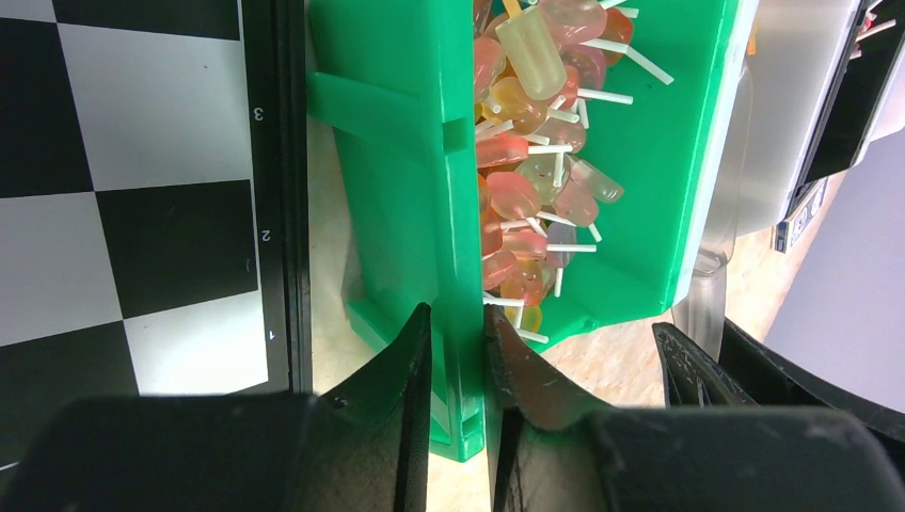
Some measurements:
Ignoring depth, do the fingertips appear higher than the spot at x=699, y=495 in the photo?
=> Yes.
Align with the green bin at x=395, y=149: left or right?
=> Pretty sure it's left.
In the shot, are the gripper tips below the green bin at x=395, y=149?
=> Yes.
